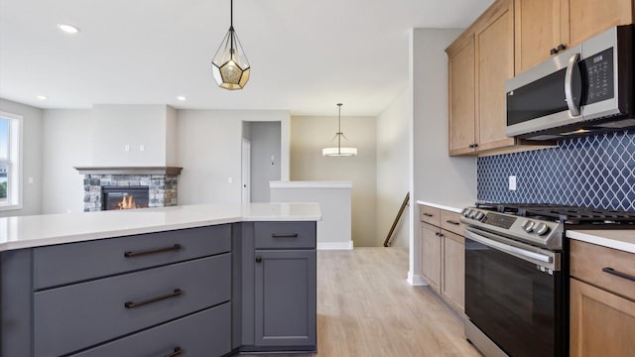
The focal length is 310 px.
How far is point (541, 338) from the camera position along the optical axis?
139cm

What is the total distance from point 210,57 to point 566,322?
4.08 meters

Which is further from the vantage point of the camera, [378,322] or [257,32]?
[257,32]

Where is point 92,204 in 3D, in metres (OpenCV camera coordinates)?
(-4.40, 0.51, 6.07)

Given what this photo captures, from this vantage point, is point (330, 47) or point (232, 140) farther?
point (232, 140)

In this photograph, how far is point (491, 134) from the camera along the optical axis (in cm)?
237

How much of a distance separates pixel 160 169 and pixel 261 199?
2441mm

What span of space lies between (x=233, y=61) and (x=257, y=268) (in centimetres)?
137

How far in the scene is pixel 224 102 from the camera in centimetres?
602

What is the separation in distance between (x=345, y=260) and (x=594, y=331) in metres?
3.13

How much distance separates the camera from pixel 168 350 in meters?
1.53

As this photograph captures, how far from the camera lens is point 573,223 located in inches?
51.6

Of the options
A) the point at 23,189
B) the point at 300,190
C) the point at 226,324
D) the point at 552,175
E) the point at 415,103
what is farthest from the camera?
the point at 23,189

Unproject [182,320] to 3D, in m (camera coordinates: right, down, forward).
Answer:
(-0.69, 0.72, 1.57)

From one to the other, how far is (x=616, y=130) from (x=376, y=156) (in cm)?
565

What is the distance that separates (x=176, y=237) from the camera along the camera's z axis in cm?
155

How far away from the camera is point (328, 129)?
7.33 metres

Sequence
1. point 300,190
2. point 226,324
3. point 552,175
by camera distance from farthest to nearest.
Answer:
1. point 300,190
2. point 552,175
3. point 226,324

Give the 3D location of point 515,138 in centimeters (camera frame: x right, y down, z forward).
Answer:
(135, -27, 211)

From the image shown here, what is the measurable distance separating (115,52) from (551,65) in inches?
169

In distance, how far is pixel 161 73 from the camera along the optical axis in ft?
14.5

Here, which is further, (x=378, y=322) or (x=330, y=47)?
(x=330, y=47)

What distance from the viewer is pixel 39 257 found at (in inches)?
46.6
